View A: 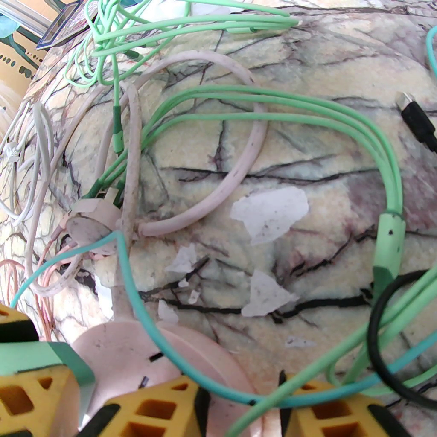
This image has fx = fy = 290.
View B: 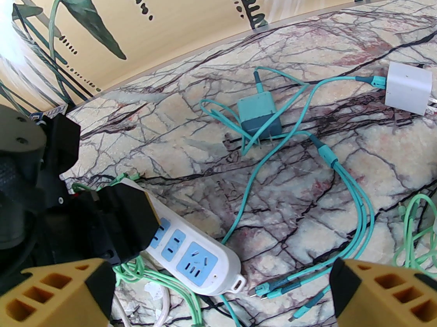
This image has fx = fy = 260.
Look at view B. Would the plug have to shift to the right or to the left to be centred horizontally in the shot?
Left
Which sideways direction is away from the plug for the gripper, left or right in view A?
Left
